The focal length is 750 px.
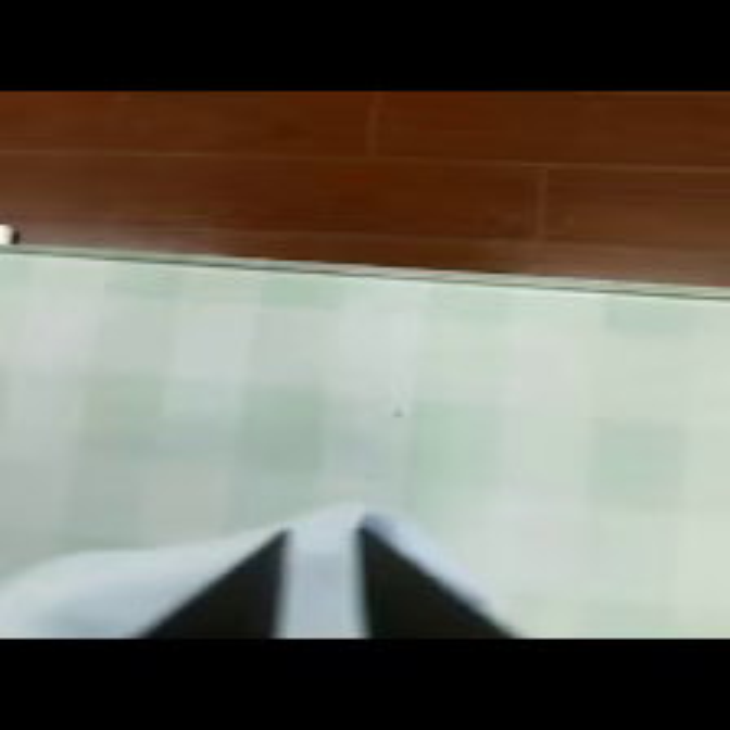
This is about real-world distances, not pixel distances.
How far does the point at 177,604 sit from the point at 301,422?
0.327 feet

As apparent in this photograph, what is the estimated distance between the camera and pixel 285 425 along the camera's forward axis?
0.348m

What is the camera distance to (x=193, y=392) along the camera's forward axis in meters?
0.357

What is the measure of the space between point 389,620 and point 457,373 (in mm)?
202

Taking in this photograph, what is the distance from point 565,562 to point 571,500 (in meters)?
0.027

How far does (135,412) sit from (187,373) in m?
0.031

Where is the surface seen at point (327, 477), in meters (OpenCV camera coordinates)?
(0.005, 0.033, 0.341)

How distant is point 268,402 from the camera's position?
13.82 inches

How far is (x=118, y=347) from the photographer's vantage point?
0.366 meters

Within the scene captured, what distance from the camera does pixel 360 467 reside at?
0.340 meters

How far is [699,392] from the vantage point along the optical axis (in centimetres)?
32.8

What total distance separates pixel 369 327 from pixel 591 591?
151 millimetres

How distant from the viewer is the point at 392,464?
0.338 metres

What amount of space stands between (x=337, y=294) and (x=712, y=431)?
176 millimetres

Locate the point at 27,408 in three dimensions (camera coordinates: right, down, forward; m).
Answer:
(-0.141, 0.001, 0.365)

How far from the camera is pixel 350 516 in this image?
33.6cm

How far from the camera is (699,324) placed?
1.099ft

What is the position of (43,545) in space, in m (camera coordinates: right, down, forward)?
(-0.128, 0.065, 0.350)
